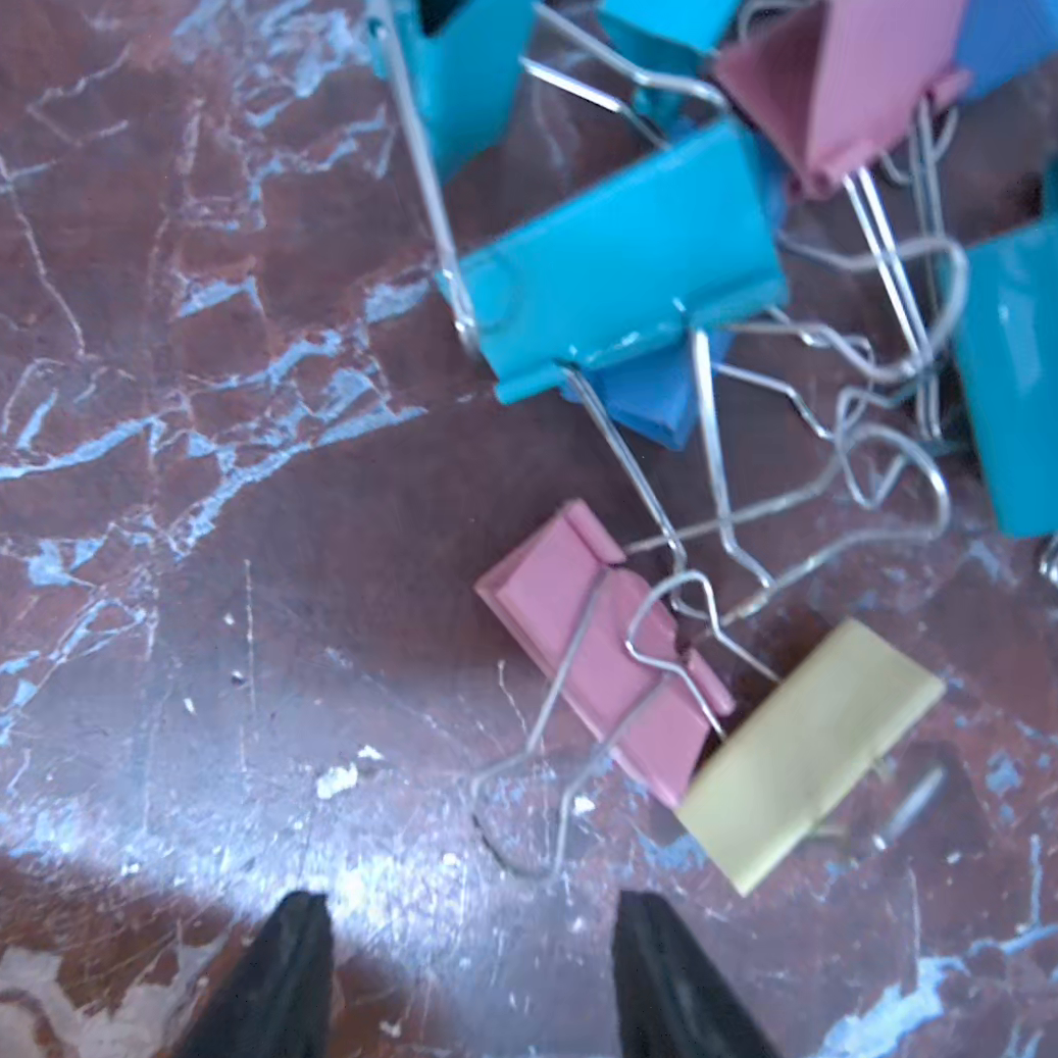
Operator: After swapping the positions of the yellow clip @ column 812, row 753 and the pink clip @ column 605, row 652 in an editor, which side of the yellow clip @ column 812, row 753 is the pink clip @ column 605, row 652 on, right or left?
Robot: right
Operator: Seen from the camera, in which direction would pushing the pink clip @ column 605, row 652 sideways never bring it nearer to the yellow clip @ column 812, row 753: left or right?
Robot: left
